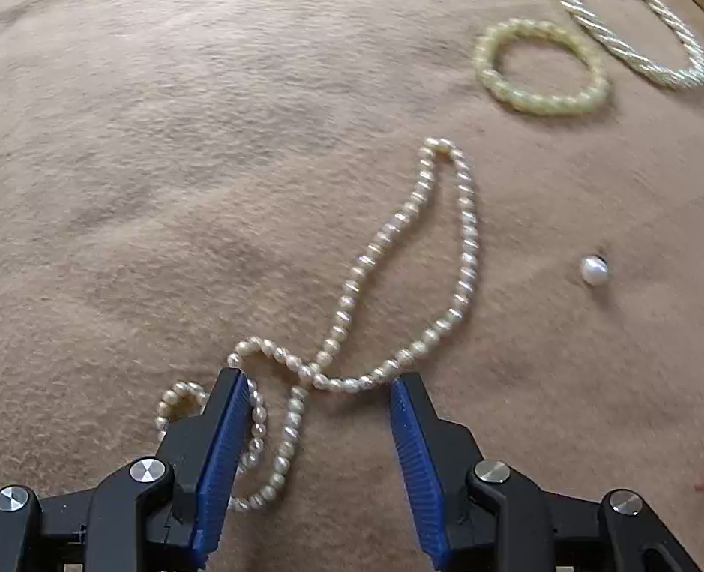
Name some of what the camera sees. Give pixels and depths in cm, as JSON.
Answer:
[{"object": "tan blanket", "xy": [89, 131], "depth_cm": 15.9}]

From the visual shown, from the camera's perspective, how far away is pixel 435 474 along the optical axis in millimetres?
80

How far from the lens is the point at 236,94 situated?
163 millimetres

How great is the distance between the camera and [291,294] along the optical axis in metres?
0.135

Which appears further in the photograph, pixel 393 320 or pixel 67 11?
pixel 67 11

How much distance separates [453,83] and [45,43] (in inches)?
8.23

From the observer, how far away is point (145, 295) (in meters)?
0.135

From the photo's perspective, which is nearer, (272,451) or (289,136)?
(272,451)

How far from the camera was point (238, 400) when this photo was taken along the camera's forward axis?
10.3 cm

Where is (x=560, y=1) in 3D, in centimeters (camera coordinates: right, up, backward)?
(11.0, 14.3, -18.7)

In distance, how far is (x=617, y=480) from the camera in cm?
11.6

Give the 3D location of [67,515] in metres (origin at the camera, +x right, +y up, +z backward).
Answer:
(-0.049, -0.041, -0.063)

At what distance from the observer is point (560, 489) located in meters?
0.116

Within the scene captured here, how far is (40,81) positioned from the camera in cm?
17.2

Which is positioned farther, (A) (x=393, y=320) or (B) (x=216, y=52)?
(B) (x=216, y=52)

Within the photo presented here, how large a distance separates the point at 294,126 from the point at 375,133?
0.096 feet

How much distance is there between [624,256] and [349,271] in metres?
0.094

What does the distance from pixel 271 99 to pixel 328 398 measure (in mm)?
110
